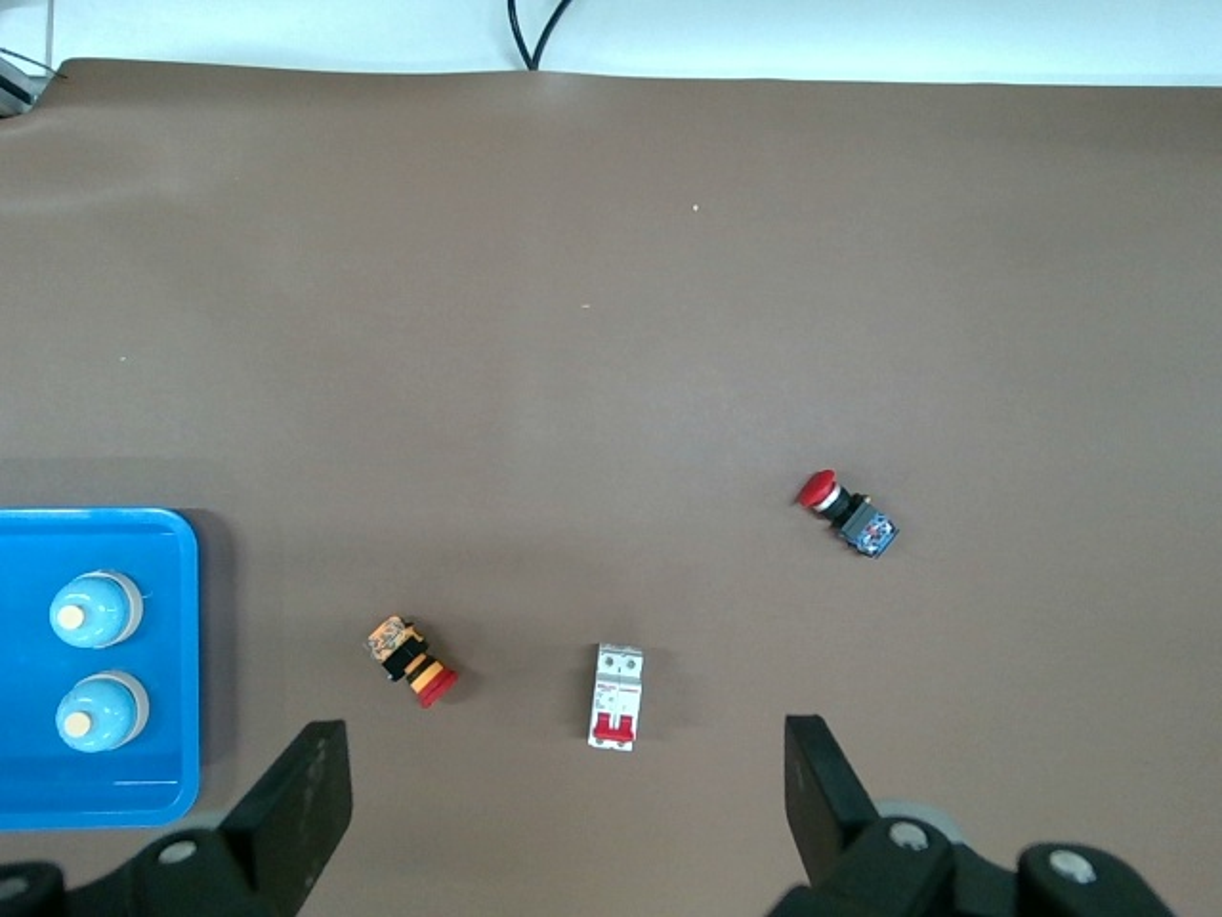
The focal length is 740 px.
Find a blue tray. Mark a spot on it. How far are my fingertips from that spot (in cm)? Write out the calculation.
Where the fingertips would meet: pixel (567, 730), depth ≈ 16.4 cm
Blue tray: pixel (142, 784), depth ≈ 62.6 cm
Forward = object depth − fingertip depth = 62.6 − 16.4 = 46.2 cm
Right of the fingertips ≈ -39.5 cm
Down from the fingertips ≈ 21.7 cm
Straight-line distance = √(forward² + right² + down²) = √(46.2² + (-39.5)² + 21.7²) = 64.5 cm
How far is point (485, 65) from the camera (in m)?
0.641
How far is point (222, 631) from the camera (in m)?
0.632
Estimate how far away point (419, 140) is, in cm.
63.5
